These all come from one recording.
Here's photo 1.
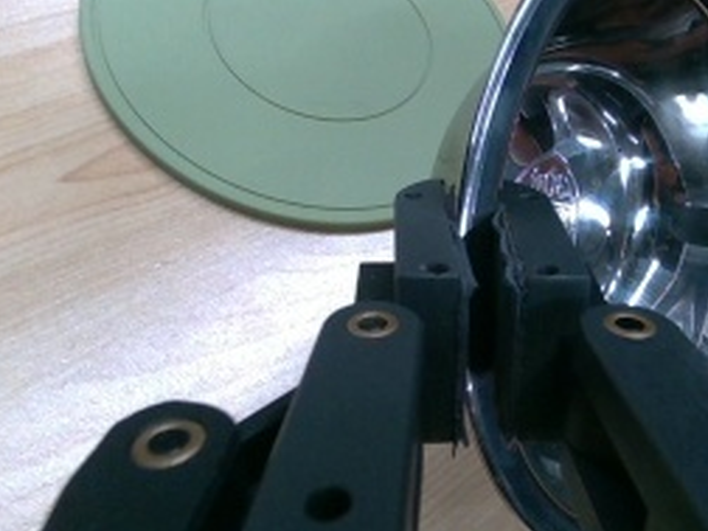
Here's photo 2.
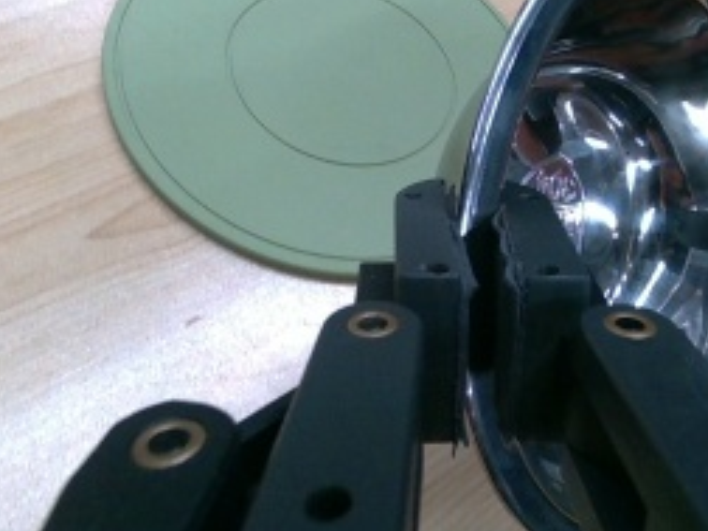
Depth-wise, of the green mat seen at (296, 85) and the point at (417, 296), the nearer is the point at (417, 296).
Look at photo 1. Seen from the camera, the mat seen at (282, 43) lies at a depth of 21.8 cm.
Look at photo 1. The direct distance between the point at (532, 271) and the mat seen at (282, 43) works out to 16.8 cm.
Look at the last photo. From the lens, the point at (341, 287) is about 19.3 cm away.
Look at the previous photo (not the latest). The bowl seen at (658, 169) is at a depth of 15.9 cm.
